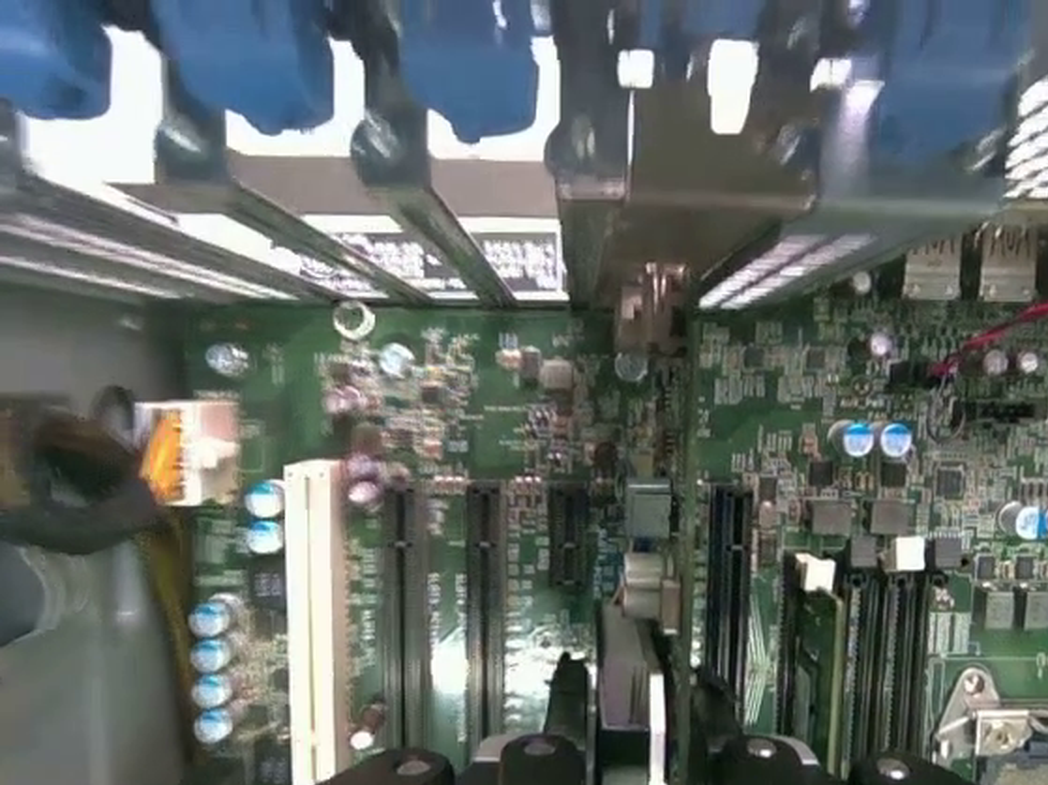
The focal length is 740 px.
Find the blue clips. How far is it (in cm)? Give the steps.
Pixel: (450, 66)
Opposite edges: (404, 72), (537, 72)
Size in the image = 537 - 404 = 133 px
Actual size: about 1.1 cm
Distance = focal length * actual size / size in the image = 740 * 1.1 / 133 = 6.1 cm
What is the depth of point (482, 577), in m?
0.188
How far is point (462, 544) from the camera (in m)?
0.188
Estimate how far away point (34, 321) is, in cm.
14.0
